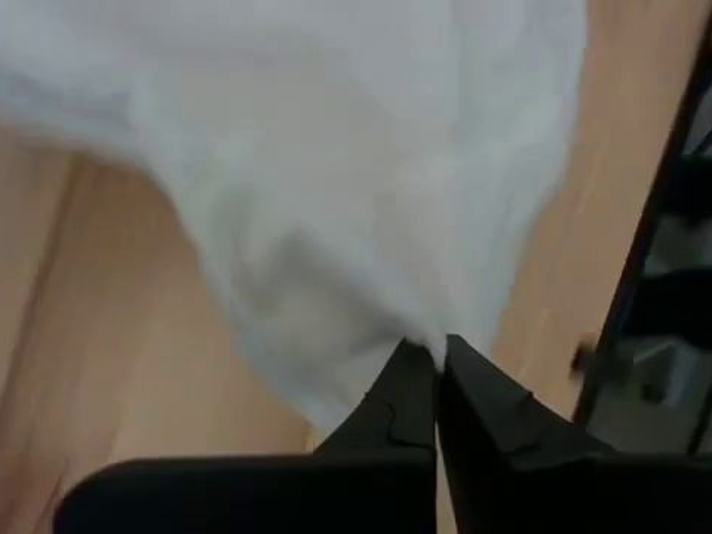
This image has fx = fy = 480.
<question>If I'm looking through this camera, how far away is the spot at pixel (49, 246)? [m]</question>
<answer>0.214 metres</answer>
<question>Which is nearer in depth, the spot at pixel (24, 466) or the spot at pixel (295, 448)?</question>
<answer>the spot at pixel (24, 466)</answer>
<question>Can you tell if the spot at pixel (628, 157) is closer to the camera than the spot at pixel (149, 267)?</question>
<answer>nope</answer>
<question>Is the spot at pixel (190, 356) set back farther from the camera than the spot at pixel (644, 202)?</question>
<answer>nope</answer>
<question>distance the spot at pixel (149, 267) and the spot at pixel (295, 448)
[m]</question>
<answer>0.128 metres</answer>
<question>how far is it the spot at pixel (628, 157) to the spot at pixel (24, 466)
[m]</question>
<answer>0.398 metres</answer>
